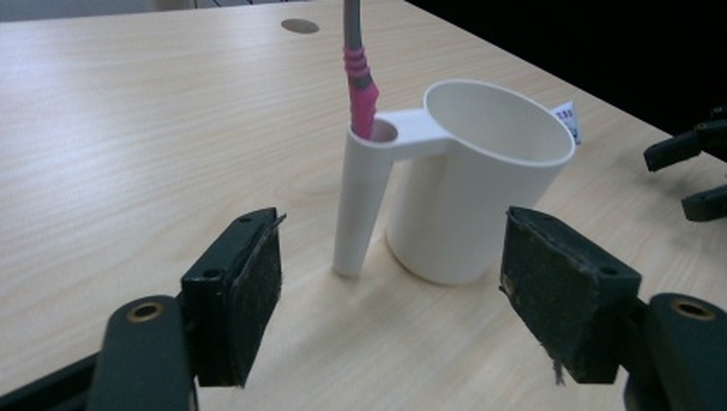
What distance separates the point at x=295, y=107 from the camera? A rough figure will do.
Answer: 34 cm
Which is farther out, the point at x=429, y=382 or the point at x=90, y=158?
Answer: The point at x=90, y=158
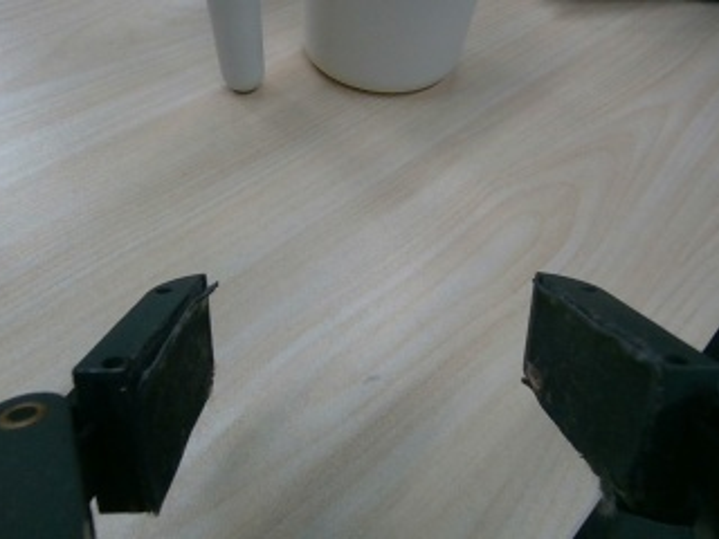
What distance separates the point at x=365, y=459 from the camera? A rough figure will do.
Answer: 12 cm
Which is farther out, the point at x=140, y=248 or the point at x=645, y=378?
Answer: The point at x=140, y=248
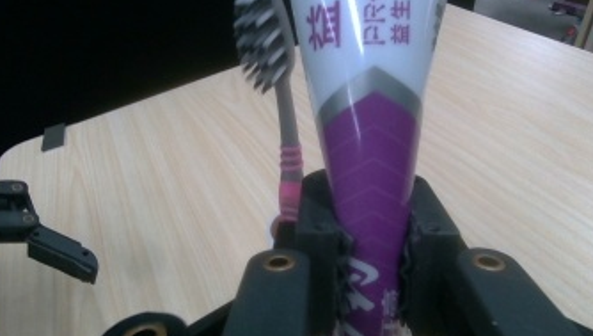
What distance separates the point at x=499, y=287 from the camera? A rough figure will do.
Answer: 6 cm
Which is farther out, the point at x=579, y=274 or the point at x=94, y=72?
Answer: The point at x=94, y=72
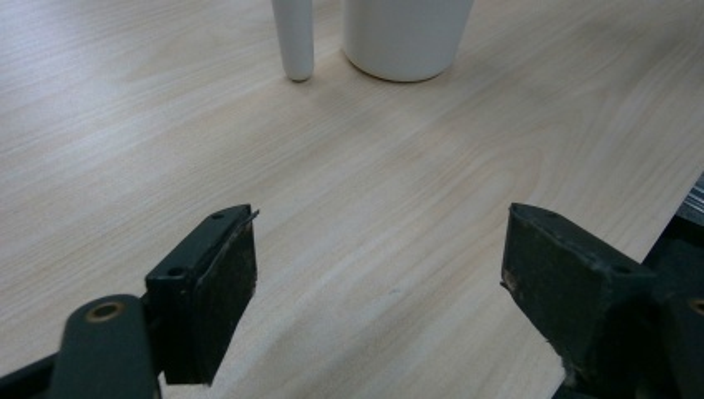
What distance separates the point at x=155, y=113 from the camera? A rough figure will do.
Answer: 18 cm
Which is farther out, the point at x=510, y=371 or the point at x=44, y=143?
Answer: The point at x=44, y=143
